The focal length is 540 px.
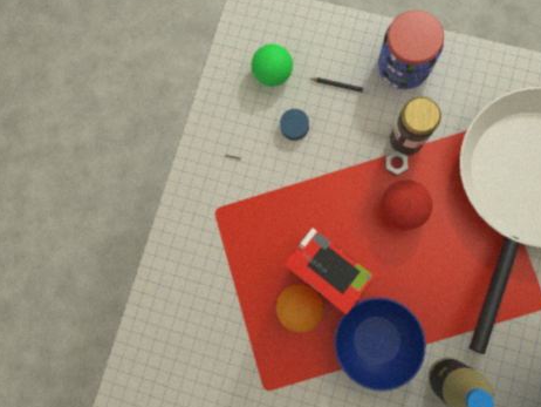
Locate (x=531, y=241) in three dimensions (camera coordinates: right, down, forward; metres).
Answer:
(0.377, 0.054, 0.777)

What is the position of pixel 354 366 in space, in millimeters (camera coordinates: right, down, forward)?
(122, 237, 792)

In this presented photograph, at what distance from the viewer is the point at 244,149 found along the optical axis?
87.3 cm

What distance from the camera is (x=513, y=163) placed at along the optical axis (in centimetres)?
82.6

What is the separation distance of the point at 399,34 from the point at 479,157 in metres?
0.231

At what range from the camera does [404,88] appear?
85.2 centimetres

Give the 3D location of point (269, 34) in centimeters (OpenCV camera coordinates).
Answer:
(-0.1, -28.2, 89.6)

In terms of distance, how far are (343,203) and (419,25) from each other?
285 mm

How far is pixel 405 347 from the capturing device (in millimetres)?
798

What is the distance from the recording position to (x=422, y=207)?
769 mm

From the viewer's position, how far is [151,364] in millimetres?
840

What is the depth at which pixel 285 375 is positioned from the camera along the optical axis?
0.819 m

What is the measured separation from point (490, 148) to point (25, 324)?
140.4 centimetres

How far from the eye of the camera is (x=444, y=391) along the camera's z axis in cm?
69.4

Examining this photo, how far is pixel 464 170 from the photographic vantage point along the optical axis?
31.43 inches
